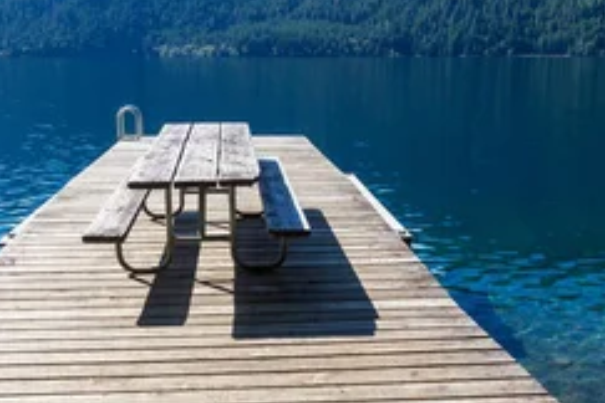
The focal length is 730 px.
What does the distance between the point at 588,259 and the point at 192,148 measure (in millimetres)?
10535

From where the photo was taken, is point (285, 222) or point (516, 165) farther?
point (516, 165)

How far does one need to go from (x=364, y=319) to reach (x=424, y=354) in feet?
3.18

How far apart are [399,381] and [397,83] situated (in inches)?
3035

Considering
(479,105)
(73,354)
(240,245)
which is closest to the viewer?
(73,354)

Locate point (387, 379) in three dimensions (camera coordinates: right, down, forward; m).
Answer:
(0.64, 1.38, 5.66)

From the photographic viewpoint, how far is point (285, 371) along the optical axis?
19.0ft

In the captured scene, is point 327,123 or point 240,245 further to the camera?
point 327,123

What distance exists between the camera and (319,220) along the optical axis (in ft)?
36.6

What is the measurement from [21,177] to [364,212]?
1974 centimetres

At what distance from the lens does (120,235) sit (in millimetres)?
7172

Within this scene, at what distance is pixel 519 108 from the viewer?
52845mm

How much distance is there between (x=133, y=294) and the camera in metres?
7.81

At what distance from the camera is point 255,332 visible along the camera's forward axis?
6.68 metres

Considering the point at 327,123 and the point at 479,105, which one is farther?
the point at 479,105

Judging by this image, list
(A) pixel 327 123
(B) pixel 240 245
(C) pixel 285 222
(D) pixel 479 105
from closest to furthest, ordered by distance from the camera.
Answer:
(C) pixel 285 222
(B) pixel 240 245
(A) pixel 327 123
(D) pixel 479 105

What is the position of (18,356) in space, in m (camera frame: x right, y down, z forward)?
(-2.40, 1.32, 6.00)

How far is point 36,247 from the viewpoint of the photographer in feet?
31.9

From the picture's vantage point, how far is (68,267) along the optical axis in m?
8.79

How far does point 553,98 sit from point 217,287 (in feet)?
191

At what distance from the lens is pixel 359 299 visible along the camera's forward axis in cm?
760

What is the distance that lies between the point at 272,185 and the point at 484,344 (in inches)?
168

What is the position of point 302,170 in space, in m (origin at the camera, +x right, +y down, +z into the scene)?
(-0.03, -0.65, 15.76)
